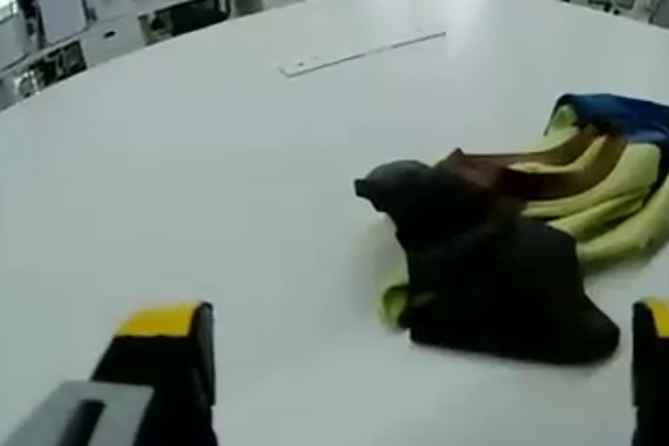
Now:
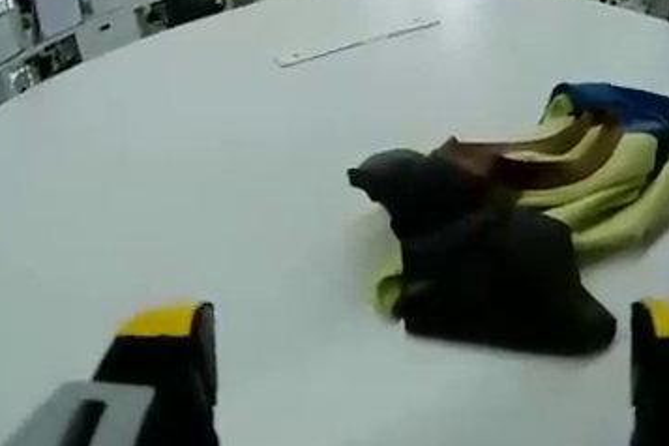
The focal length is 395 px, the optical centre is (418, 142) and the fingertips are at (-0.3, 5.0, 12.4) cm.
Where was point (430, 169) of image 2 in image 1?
[436, 180]
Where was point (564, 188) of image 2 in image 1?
[569, 199]
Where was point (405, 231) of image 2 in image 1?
[411, 242]
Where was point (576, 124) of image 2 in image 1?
[580, 135]
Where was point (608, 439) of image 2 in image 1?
[609, 441]
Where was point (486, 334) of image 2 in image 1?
[491, 344]
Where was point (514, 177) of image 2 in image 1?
[518, 188]
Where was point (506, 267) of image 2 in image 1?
[513, 276]
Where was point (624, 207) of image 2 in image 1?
[628, 217]
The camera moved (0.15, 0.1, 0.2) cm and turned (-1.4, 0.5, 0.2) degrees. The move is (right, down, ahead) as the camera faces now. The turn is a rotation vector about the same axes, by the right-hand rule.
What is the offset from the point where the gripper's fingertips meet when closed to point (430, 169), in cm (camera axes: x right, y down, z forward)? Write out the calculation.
In image 1: (436, 180)
Lens distortion: small
Without the rotation = (436, 180) rotated by (1.4, -0.5, -0.2) degrees = (433, 170)
Disparity in x = 433 - 430 = 3 px, too small to triangulate
Depth by eye: about 22.7 cm
Right of the camera = (x - centre x) * depth / focal length = (430 - 418) * 22.7 / 395 = 0.7 cm
Down from the camera = (y - centre y) * depth / focal length = (169 - 142) * 22.7 / 395 = 1.6 cm
From the fingertips = (right, down, depth) - fingertips = (0.7, 1.6, 22.7) - (-0.3, 5.0, 12.4) = (1.0, -3.4, 10.3) cm
If I closed now, would that point be between the fingertips? no
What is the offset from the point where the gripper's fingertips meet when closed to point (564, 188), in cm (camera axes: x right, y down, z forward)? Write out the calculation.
In image 1: (569, 199)
Lens distortion: small
Without the rotation = (569, 199) rotated by (1.4, -0.5, -0.2) degrees = (565, 188)
Disparity in x = 565 - 564 = 1 px, too small to triangulate
Depth by eye: about 24.2 cm
Right of the camera: about 9.4 cm
Down from the camera: about 2.9 cm
From the fingertips = (right, down, depth) - fingertips = (9.4, 2.9, 24.2) - (-0.3, 5.0, 12.4) = (9.7, -2.1, 11.8) cm
If I closed now, would that point be between the fingertips? no
